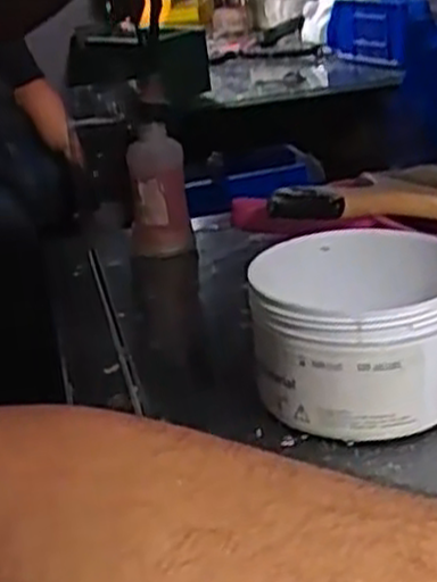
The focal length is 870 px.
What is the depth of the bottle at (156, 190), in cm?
57.5
